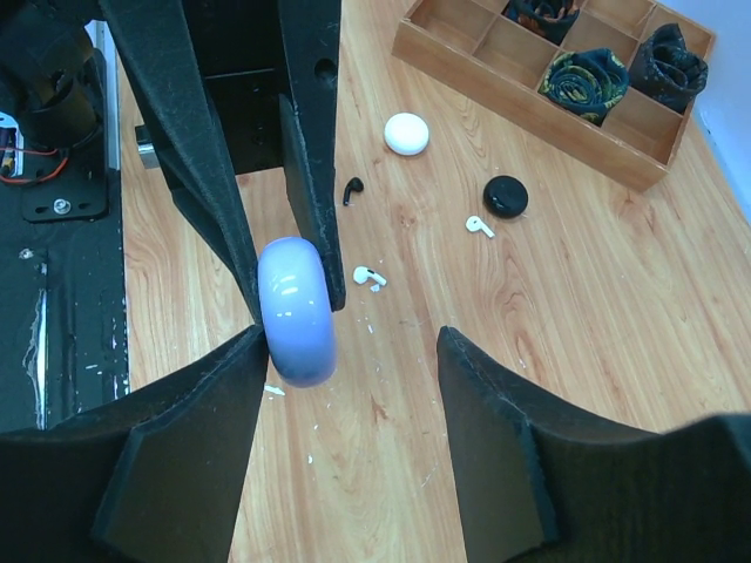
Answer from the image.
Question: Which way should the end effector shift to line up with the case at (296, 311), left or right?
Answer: left

